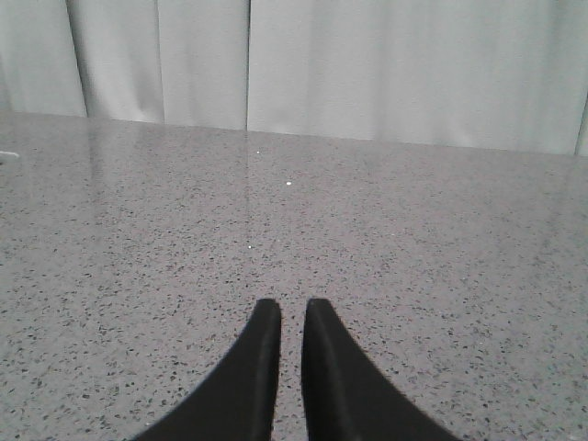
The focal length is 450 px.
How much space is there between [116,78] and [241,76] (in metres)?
0.176

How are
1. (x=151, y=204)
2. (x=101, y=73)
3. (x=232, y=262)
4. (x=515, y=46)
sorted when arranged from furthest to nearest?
(x=101, y=73)
(x=515, y=46)
(x=151, y=204)
(x=232, y=262)

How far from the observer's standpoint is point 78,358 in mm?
222

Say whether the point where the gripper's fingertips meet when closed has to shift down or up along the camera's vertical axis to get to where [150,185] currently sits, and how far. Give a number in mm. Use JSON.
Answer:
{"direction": "up", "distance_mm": 49}

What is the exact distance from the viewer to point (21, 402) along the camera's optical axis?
197 mm

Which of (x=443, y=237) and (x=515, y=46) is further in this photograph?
(x=515, y=46)

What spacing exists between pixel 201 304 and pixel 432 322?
0.439ft

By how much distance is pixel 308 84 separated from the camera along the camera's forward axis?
597 millimetres

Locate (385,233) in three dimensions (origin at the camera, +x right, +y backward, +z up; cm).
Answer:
(7.3, -36.2, -2.5)

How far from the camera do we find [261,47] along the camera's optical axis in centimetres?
58.2

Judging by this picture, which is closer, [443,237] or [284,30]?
[443,237]

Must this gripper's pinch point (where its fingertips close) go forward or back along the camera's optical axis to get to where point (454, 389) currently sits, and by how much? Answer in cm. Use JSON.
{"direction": "forward", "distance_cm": 10.0}

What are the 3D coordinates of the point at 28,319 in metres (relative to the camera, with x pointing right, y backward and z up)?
(-0.144, -0.247, -0.063)

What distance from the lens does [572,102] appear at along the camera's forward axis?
57.0 cm

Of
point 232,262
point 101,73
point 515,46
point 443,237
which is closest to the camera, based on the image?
point 232,262

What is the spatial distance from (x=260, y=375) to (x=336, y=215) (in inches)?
12.43

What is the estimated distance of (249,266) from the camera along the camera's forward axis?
1.003 feet

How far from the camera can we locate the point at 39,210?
1.214 ft

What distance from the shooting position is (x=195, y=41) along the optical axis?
1.930 ft

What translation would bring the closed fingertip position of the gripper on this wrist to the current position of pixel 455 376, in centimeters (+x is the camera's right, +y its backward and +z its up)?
(7.9, -10.8, -5.2)

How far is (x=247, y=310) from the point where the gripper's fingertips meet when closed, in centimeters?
15.2

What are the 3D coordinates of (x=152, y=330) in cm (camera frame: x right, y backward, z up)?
(-7.6, -24.3, -6.8)

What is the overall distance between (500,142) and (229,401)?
2.008 feet

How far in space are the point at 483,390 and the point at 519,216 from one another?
0.766ft

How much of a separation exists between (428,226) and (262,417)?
1.093 ft

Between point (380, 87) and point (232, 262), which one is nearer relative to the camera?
point (232, 262)

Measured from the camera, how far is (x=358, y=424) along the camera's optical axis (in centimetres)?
6.5
